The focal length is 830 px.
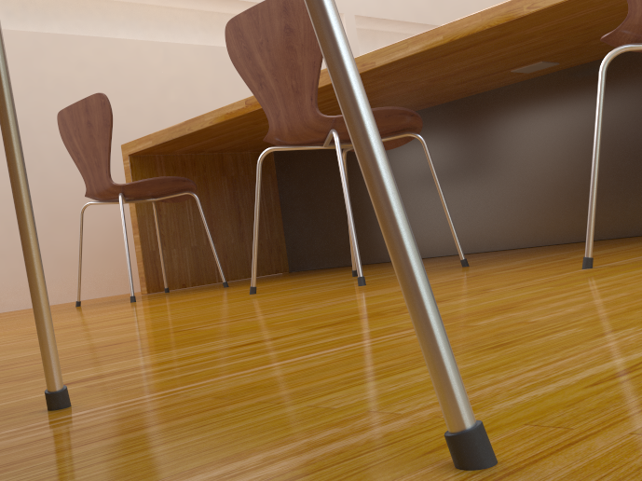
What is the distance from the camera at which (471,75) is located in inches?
99.4

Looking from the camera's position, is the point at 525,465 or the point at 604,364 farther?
the point at 604,364

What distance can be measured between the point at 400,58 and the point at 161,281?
160 cm

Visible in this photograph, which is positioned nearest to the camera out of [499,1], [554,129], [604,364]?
[604,364]

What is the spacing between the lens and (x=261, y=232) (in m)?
3.71

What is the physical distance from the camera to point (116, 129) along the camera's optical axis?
3945 millimetres

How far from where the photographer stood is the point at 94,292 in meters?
3.80

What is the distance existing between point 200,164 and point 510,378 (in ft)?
10.3

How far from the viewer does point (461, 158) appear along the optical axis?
2.97m

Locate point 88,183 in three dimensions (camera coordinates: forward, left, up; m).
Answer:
(2.91, 0.81, 0.20)

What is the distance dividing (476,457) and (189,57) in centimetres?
412

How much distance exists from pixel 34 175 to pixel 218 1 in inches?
57.1

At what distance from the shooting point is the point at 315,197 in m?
3.60

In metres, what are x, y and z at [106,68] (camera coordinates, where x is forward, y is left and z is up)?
(3.94, 1.00, 0.81)

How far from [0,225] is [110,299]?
2.13 feet

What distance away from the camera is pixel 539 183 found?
2736mm

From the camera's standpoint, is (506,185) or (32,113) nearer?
(506,185)

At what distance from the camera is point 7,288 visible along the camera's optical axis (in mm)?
3553

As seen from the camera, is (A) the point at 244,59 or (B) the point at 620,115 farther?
(B) the point at 620,115

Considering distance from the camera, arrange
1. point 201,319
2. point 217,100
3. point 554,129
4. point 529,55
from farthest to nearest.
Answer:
point 217,100
point 554,129
point 529,55
point 201,319

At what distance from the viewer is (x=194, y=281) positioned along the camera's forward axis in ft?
11.4

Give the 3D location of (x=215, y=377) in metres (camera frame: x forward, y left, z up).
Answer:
(0.69, 0.09, -0.11)

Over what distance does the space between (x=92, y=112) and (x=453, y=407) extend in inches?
103
